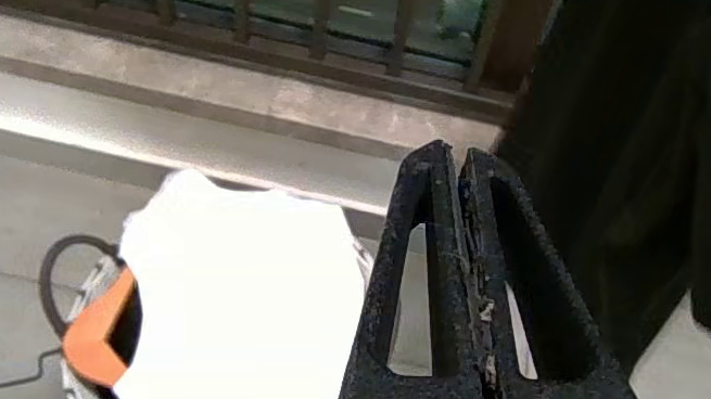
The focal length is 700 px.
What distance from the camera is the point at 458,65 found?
1146 mm

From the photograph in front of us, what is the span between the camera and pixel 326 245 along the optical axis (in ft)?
2.943

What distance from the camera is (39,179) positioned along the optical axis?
1.335 meters

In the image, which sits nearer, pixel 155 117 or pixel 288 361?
pixel 288 361

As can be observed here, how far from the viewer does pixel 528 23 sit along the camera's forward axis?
1.024 metres

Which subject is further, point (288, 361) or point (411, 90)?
point (411, 90)

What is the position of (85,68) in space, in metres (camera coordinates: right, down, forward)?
(-0.428, -0.209, 1.148)

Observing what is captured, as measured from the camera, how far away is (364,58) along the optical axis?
1149 millimetres

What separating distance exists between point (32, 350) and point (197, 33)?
562 mm

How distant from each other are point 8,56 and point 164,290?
1.848 ft

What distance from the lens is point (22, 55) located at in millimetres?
1153

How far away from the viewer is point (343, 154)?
3.896 ft

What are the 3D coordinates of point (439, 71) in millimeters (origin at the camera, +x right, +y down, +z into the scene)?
(139, -211, 1146)

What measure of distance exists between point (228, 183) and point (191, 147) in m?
0.091

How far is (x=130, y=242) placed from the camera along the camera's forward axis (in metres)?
0.863

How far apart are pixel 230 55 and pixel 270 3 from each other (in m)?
0.108

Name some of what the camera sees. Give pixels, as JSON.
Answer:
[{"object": "orange hanger", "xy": [99, 327]}]
